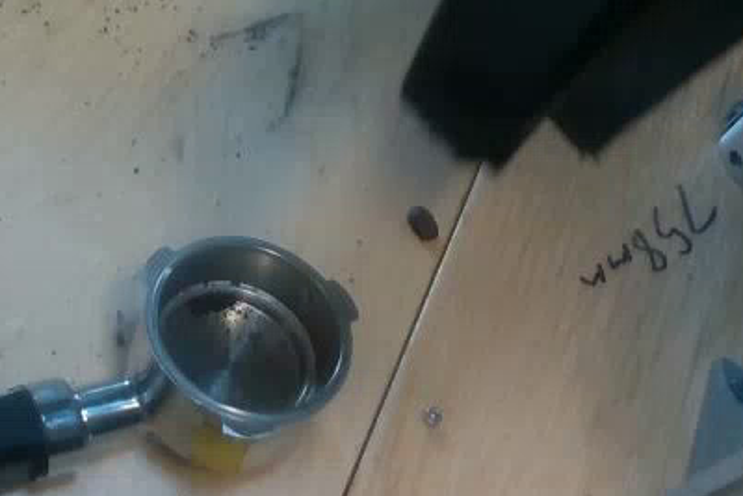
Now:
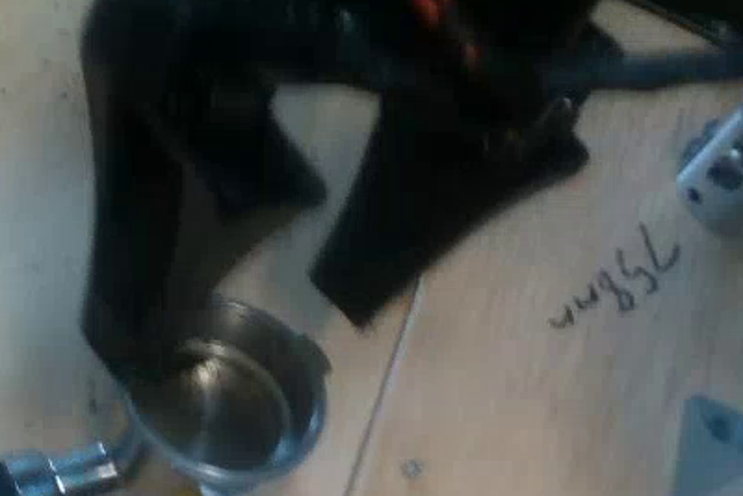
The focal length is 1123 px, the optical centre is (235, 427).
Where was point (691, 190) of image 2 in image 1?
[733, 153]
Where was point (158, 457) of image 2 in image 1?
[181, 394]
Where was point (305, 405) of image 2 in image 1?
[330, 351]
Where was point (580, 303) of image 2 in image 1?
[612, 262]
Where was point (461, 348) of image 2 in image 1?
[489, 300]
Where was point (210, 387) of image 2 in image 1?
[237, 328]
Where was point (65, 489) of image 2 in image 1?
[89, 420]
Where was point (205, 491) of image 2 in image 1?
[226, 429]
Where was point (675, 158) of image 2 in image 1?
[719, 118]
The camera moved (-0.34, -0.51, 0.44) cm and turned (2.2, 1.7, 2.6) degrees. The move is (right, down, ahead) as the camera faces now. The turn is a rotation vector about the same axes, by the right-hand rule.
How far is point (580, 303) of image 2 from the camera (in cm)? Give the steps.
In image 1: (612, 262)
Lens distortion: small
With the camera's turn undone = (612, 262) rotated by (-2.2, -1.7, -2.6) degrees = (567, 291)
Parallax in x = 567 − 580 = -13 px
Pixels from centre = 567 − 235 = 332 px
Depth = (focal length × move right − pixels from centre × move ahead) / parallax = (1123 × (-0.34) − 332 × 0.44) / (-13) = (-381.82 − 146.08) / (-13) = -527.9 / (-13) = 40.6 cm
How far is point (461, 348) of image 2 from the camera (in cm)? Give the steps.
In image 1: (489, 300)
Lens distortion: small
With the camera's turn undone = (489, 300) rotated by (-2.2, -1.7, -2.6) degrees = (448, 334)
Parallax in y = 334 − 348 = -14 px
Pixels from centre = 334 − 427 = -93 px
Depth = (focal length × move down − pixels from centre × move ahead) / parallax = (1123 × (-0.51) − (-93) × 0.44) / (-14) = (-572.73 − (-40.92)) / (-14) = -531.81 / (-14) = 38.0 cm
